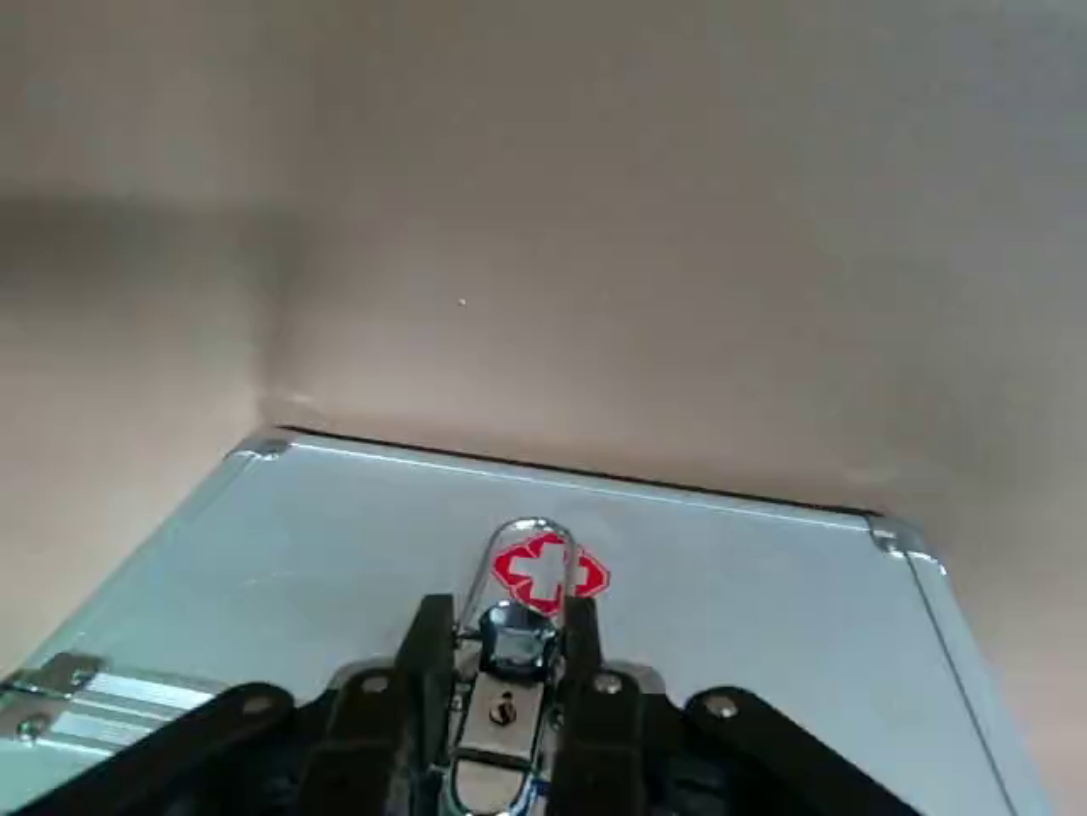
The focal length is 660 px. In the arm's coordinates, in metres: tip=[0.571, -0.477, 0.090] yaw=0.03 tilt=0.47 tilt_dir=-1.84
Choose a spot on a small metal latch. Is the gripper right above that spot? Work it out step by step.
Small metal latch: at (495, 706)
Where the gripper would land: (511, 631)
Gap right in the picture ≈ 0.000 m
Gap up in the picture ≈ -0.003 m
Picture right, in the arm's axes = (cos(yaw), sin(yaw)) = (cos(0.03), sin(0.03)) = (1.000, 0.030)
Picture up, in the arm's axes = (-sin(yaw), cos(yaw)) = (-0.030, 1.000)
Move = gap right × picture right + gap up × picture up = 0.000 × (1.000, 0.030) + (-0.003) × (-0.030, 1.000) = (0.000, -0.003) m
Goal = tip + move = (0.571, -0.477) + (0.000, -0.003) = (0.571, -0.480) m
Distance to move = √(0.000² + (-0.003)²) = 0.003 m
Lined up (within 0.02 m)? 0.003 < 0.02, so yes
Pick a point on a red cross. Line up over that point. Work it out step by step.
Red cross: at (549, 566)
Where the gripper would land: (511, 631)
Gap right in the picture ≈ 0.004 m
Gap up in the picture ≈ -0.013 m (measured in the arm's xy plane; from this camera angle, the point appears above the landing spot)
Picture right, in the arm's axes = (cos(yaw), sin(yaw)) = (cos(0.03), sin(0.03)) = (1.000, 0.030)
Picture up, in the arm's axes = (-sin(yaw), cos(yaw)) = (-0.030, 1.000)
Move = gap right × picture right + gap up × picture up = 0.004 × (1.000, 0.030) + (-0.013) × (-0.030, 1.000) = (0.004, -0.013) m
Goal = tip + move = (0.571, -0.477) + (0.004, -0.013) = (0.575, -0.490) m
Distance to move = √(0.004² + (-0.013)²) = 0.014 m
Lined up already (within 0.02 m)? 0.014 < 0.02, so yes
